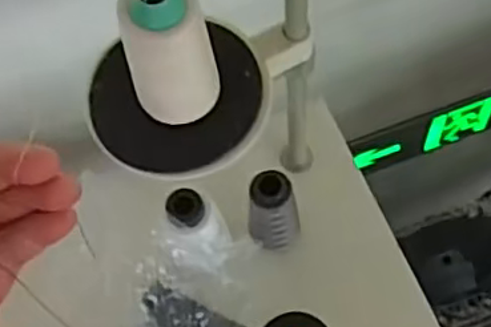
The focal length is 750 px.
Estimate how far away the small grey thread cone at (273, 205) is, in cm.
63.3
